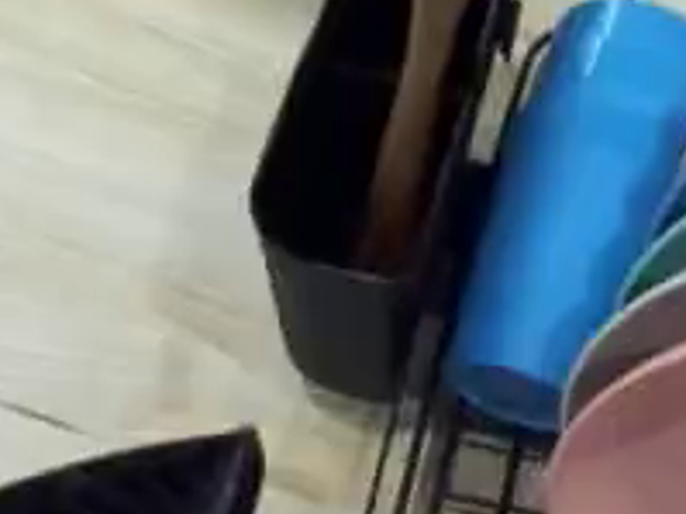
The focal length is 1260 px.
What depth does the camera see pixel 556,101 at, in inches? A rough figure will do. Pixel 556,101 sits about 18 inches away.
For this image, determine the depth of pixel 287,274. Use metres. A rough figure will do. Pixel 287,274 sits about 0.37 metres away.
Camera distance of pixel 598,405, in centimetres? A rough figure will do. Roughly 36 centimetres from the viewpoint.
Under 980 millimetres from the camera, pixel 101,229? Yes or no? yes
